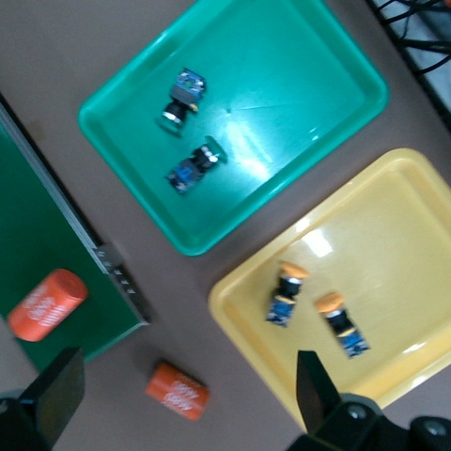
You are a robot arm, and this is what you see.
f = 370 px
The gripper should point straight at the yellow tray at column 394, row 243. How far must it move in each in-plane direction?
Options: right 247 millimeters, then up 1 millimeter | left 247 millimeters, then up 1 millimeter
right 247 millimeters, then up 1 millimeter

